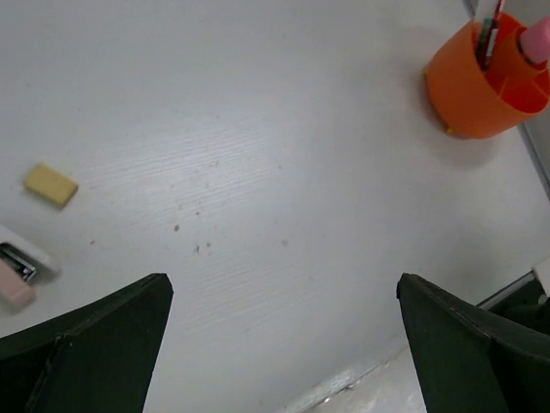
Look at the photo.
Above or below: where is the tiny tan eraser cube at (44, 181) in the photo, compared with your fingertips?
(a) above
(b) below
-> a
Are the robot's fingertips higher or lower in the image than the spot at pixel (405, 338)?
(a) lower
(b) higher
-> b
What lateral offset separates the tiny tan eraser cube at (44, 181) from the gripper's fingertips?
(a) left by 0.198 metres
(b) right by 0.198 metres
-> a
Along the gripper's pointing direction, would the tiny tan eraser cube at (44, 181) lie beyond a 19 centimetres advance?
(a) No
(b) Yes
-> a
